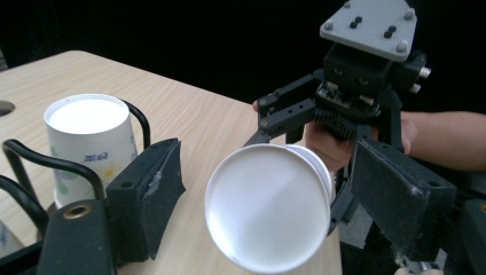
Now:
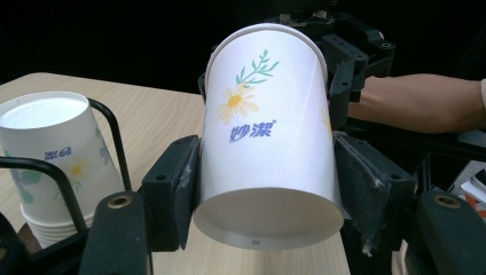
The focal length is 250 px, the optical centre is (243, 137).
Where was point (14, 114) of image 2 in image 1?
[63, 112]
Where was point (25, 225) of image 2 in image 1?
[53, 206]
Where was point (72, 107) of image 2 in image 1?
[115, 114]
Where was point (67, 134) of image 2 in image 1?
[106, 141]
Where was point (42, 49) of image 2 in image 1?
[82, 22]
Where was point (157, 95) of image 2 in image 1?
[185, 91]
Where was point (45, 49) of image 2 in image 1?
[84, 23]
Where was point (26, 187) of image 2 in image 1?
[64, 181]
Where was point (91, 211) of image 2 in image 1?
hidden
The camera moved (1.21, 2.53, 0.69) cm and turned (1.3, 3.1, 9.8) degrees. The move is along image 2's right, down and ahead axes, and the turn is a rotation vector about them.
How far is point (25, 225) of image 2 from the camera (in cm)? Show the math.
In image 1: (53, 206)
Lens distortion: small
With the camera's turn undone = (53, 206) rotated by (-1.3, -3.1, -9.8) degrees = (45, 249)
Parallax in y = 249 - 225 = 24 px
Pixels from centre = 249 - 137 = 112 px
Depth = (focal length * move down - pixels from centre * move ahead) / parallax = (250 * 2.53 - 112 * 0.69) / 24 = (632.5 - 77.28) / 24 = 555.22 / 24 = 23.1 cm
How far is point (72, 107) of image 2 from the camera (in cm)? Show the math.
In image 1: (115, 114)
Lens distortion: small
With the camera's turn undone = (115, 114) rotated by (-1.3, -3.1, -9.8) degrees = (96, 143)
Parallax in y = 143 - 107 = 36 px
Pixels from centre = 143 - 137 = 6 px
Depth = (focal length * move down - pixels from centre * move ahead) / parallax = (250 * 2.53 - 6 * 0.69) / 36 = (632.5 - 4.14) / 36 = 628.36 / 36 = 17.5 cm
